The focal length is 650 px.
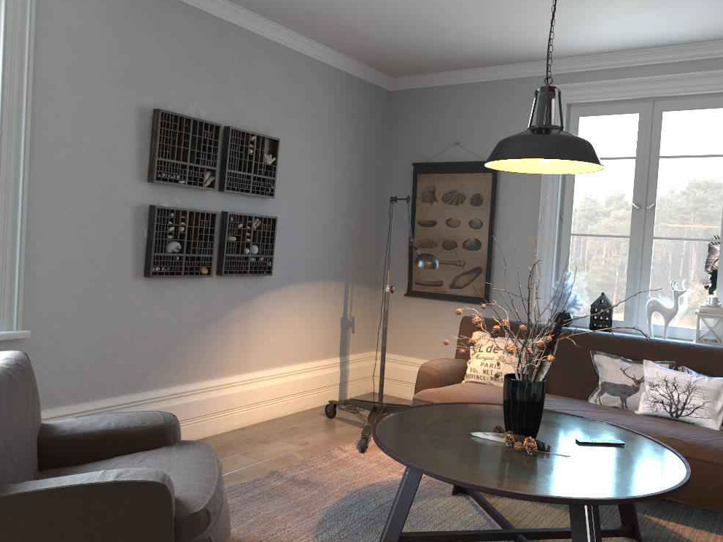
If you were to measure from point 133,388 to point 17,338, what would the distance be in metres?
0.79

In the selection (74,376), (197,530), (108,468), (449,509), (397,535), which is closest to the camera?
(197,530)

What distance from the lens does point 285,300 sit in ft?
15.6

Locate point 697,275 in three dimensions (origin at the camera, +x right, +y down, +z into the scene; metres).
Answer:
(2.25, 0.03, 4.32)

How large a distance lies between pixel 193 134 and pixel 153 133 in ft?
0.94

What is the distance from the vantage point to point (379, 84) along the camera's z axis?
5506mm

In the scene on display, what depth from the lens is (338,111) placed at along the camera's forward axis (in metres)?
5.10

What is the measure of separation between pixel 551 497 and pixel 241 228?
2712mm

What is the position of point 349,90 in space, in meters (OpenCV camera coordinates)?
(-0.10, -1.45, 5.18)

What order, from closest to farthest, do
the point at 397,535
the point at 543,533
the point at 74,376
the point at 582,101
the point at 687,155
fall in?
the point at 397,535 < the point at 543,533 < the point at 74,376 < the point at 687,155 < the point at 582,101

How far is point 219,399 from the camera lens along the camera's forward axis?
13.8ft

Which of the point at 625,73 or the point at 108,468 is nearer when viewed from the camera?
the point at 108,468

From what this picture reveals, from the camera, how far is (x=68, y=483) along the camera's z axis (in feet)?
6.25

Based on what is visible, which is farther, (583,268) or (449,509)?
(583,268)

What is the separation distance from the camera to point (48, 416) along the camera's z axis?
10.8 ft

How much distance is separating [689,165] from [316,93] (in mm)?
2677

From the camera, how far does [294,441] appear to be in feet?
13.7

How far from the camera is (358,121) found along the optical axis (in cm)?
532

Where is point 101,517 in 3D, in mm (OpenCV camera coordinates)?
(-764, 723, 1905)

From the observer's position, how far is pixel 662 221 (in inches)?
175

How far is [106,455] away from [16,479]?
41 cm

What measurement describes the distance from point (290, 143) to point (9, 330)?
2.29 m

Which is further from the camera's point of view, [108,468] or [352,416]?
[352,416]
